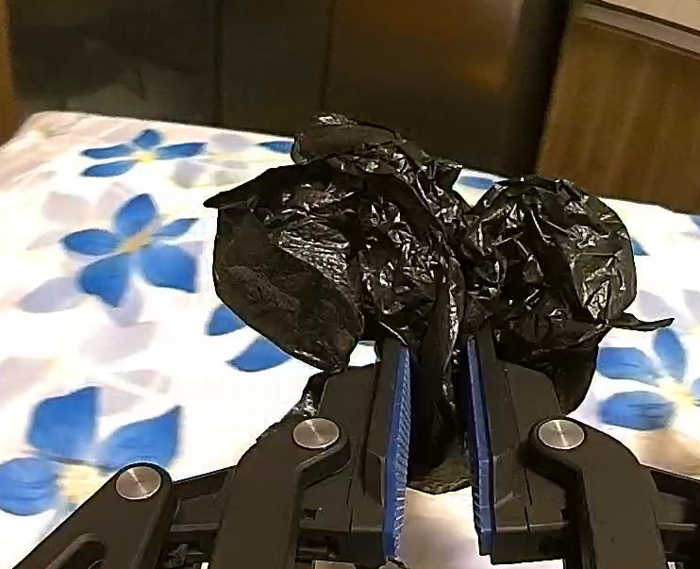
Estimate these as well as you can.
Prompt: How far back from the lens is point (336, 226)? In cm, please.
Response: Estimated at 11.3 centimeters.

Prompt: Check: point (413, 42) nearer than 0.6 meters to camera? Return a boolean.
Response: False

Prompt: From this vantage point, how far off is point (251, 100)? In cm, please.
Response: 120.0 centimeters from the camera.

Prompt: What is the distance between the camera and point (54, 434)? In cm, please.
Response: Point (54, 434) sits about 23.0 centimeters away.

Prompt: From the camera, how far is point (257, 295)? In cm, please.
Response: 11.4 centimeters from the camera.

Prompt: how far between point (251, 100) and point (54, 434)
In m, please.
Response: It's about 1.079 meters.

